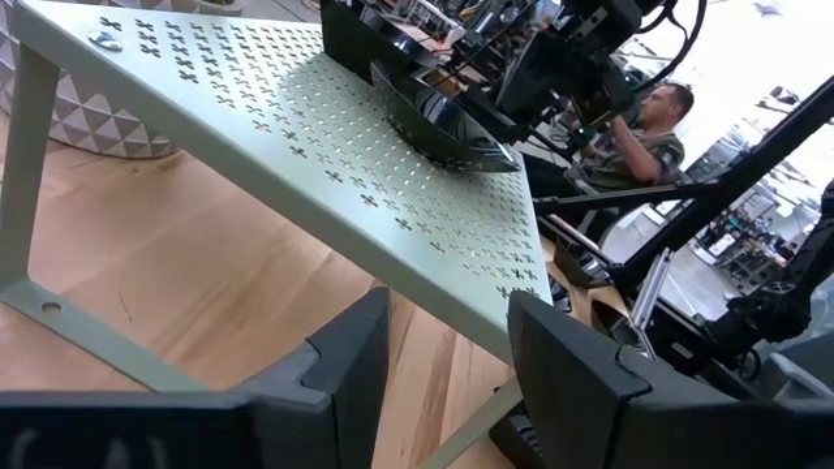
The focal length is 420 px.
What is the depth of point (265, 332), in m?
0.271
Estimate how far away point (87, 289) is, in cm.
22.7
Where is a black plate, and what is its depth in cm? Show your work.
Location: (471, 150)
Opposite edges: (372, 73), (494, 171)
Apparent size = √((494 − 372)² + (171 − 73)²) = 156 px
Real size ≈ 8.4 cm
Distance = focal length × real size / apparent size = 420 × 8.4 / 156 = 22.6 cm
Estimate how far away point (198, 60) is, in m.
0.165
